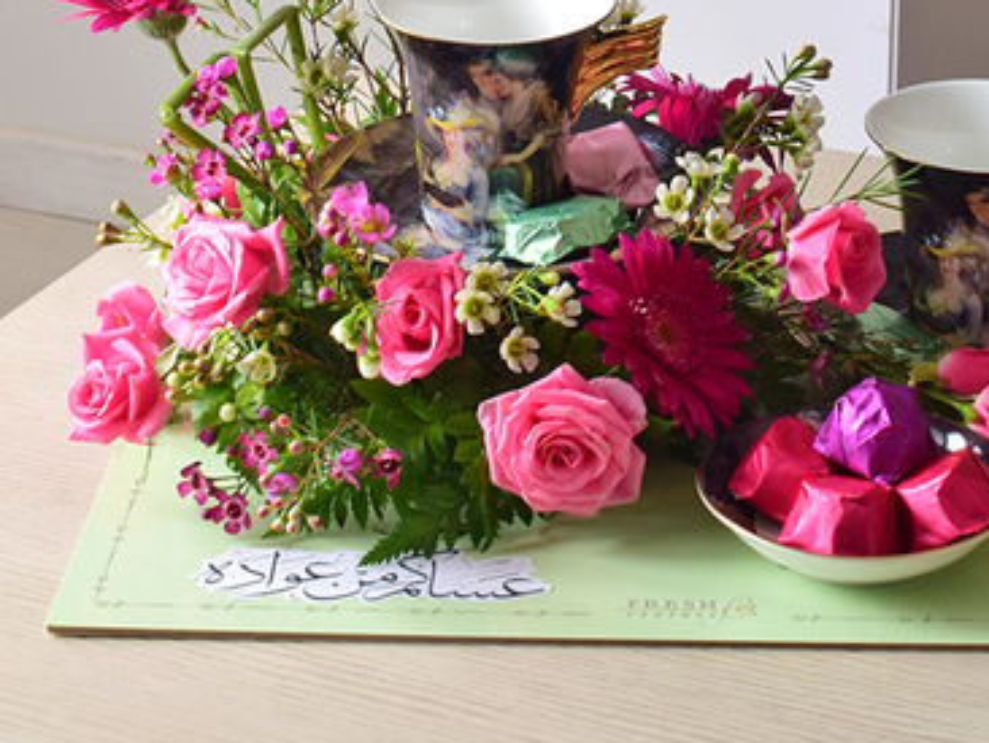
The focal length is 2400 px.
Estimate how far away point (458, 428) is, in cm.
77.9
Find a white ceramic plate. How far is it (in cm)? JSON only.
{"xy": [839, 563], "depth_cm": 74.5}
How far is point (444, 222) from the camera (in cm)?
82.5
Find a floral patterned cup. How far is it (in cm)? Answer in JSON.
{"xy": [490, 82], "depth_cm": 79.6}
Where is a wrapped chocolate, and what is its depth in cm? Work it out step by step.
Pixel: (560, 228)
Endpoints: (503, 244), (622, 212)
Size in the image = √((622 − 503)² + (244 − 212)²) = 123 px
Real size ≈ 4.1 cm
Depth = focal length × real size ÷ size in the image = 2400 × 4.1 ÷ 123 = 80.0 cm
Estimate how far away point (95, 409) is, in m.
0.82
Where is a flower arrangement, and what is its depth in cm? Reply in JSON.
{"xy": [460, 336], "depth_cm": 76.2}
